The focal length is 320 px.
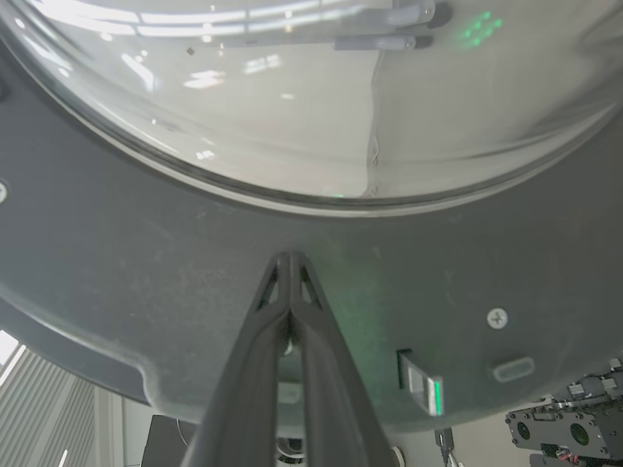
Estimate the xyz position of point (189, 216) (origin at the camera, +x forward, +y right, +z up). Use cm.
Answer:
(13.3, -5.3, 0.8)

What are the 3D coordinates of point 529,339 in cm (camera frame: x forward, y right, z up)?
(14.5, 9.6, -4.7)

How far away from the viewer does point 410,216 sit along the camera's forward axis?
0.495 feet

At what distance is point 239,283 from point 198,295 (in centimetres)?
1.8

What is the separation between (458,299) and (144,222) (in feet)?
0.46

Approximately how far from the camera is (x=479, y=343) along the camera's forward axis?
0.14 meters

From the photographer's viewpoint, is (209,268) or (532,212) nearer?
(209,268)

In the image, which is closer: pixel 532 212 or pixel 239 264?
pixel 239 264

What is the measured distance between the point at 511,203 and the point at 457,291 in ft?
0.16

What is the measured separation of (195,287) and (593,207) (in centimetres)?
18.4

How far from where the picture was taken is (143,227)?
0.422 ft

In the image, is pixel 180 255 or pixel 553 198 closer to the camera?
pixel 180 255

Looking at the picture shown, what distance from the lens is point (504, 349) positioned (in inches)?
5.64

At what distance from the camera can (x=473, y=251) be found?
0.484ft

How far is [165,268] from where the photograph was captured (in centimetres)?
12.7

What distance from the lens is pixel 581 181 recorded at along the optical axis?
15.9cm

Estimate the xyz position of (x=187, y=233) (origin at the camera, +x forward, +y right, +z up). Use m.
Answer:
(0.131, -0.053, 0.000)

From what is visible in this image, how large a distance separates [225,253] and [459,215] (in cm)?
10.6

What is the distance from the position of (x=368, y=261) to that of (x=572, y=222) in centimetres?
9.6

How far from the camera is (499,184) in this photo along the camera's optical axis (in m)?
0.16

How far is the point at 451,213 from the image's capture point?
6.01 inches
